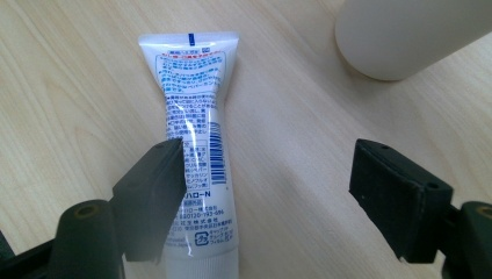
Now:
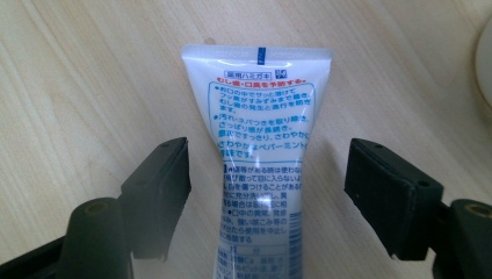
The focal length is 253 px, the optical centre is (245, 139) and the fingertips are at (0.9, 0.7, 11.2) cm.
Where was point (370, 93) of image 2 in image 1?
[273, 62]
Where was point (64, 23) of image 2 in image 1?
[55, 34]
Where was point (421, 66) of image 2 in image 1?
[304, 43]
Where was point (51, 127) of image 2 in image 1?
[46, 106]
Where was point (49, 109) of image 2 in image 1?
[44, 93]
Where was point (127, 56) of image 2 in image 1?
[102, 52]
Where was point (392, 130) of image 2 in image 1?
[290, 85]
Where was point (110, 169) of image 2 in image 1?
[91, 130]
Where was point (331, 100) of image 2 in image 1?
[247, 69]
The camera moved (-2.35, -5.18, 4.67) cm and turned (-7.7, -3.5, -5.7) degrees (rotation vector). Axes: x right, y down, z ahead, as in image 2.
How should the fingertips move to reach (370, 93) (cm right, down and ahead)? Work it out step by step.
Match in image 1: (273, 62)
Lens distortion: small
Without the rotation = (273, 62) rotated by (7.7, 3.5, 5.7) degrees = (300, 26)
Disparity in x = 300 - 370 = -70 px
Pixels from centre = 300 - 245 = 55 px
Depth = (focal length * move right - pixels from centre * move ahead) / disparity = (253 * (-2.35) - 55 * 4.67) / (-70) = (-594.55 - 256.85) / (-70) = -851.4 / (-70) = 12.2 cm
Right of the camera = (x - centre x) * depth / focal length = (370 - 245) * 12.2 / 253 = 6.0 cm
Down from the camera = (y - centre y) * depth / focal length = (93 - 139) * 12.2 / 253 = -2.2 cm
From the fingertips = (right, down, depth) - fingertips = (6.0, -2.2, 12.2) - (0.9, 0.7, 11.2) = (5.1, -2.9, 1.0) cm
Is that point where the fingertips would close? no
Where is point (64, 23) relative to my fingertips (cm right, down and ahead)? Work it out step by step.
Match in image 1: (55, 34)
Lens distortion: small
Without the rotation = (55, 34) rotated by (7.7, 3.5, 5.7) degrees = (79, -22)
Disparity in y = -22 - 23 = -45 px
Pixels from centre = -22 - 139 = -161 px
Depth = (focal length * move down - pixels from centre * move ahead) / disparity = (253 * (-5.18) - (-161) * 4.67) / (-45) = (-1310.54 - (-751.87)) / (-45) = -558.67 / (-45) = 12.4 cm
Right of the camera = (x - centre x) * depth / focal length = (64 - 245) * 12.4 / 253 = -8.9 cm
Down from the camera = (y - centre y) * depth / focal length = (23 - 139) * 12.4 / 253 = -5.7 cm
From the fingertips = (right, down, depth) - fingertips = (-8.9, -5.7, 12.4) - (0.9, 0.7, 11.2) = (-9.8, -6.4, 1.2) cm
Is that point where the fingertips would close? no
